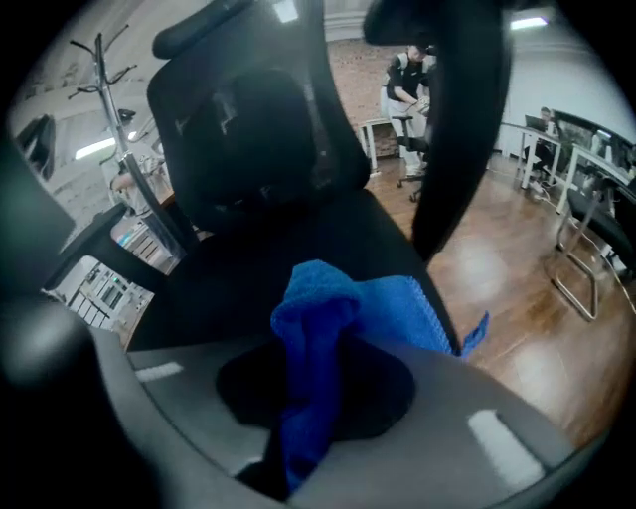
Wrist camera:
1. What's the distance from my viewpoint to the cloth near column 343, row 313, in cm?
It's 8.9 centimetres away.
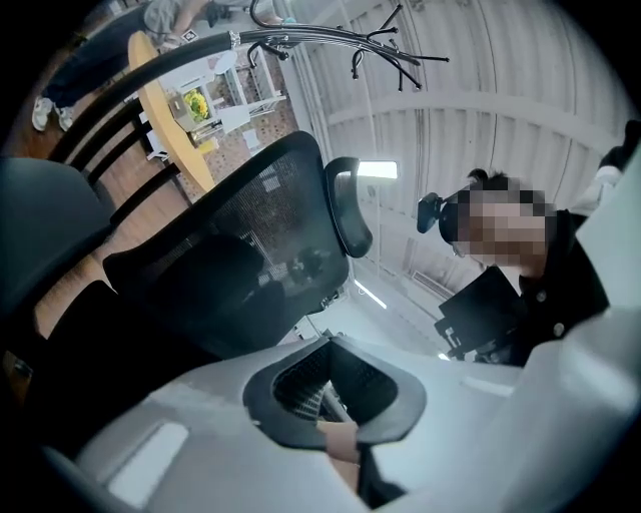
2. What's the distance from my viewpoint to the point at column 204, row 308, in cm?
It's 22.7 centimetres away.
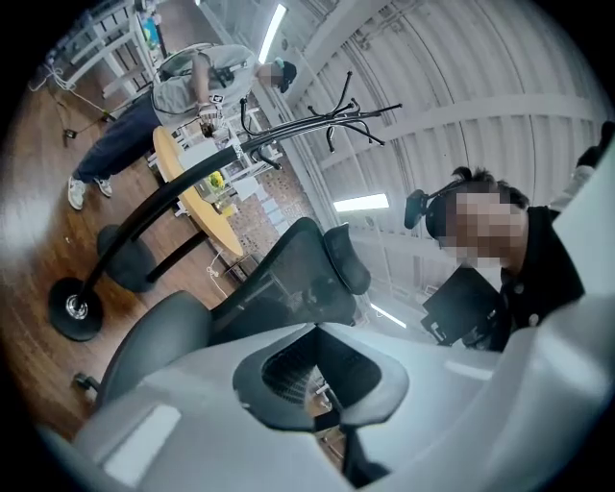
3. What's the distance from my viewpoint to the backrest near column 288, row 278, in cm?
It's 39.8 centimetres away.
